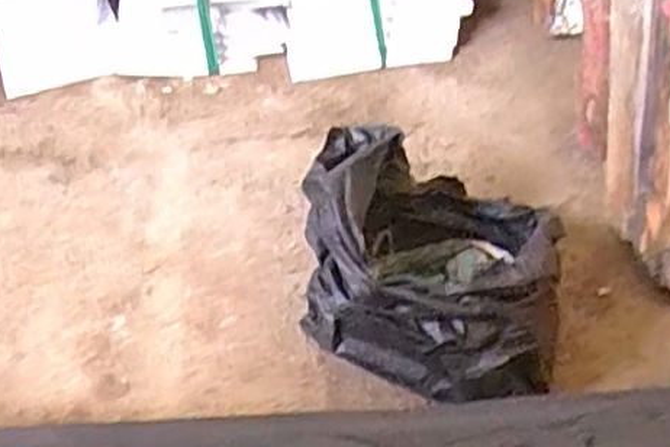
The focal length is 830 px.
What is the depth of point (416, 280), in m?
0.482
